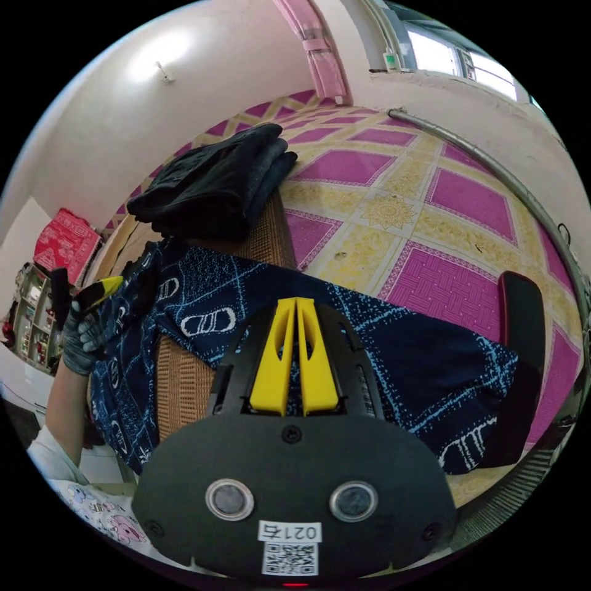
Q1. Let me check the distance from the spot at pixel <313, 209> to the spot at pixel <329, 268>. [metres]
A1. Somewhere around 0.123 m.

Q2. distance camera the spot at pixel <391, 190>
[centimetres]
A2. Estimated at 23.3 cm.

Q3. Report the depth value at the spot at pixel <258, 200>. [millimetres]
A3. Estimated at 258 mm.

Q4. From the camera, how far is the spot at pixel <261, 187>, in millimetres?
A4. That's 264 mm.

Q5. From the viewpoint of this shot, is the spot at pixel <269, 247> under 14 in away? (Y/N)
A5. Y.

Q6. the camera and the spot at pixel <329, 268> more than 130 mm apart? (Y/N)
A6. Y.

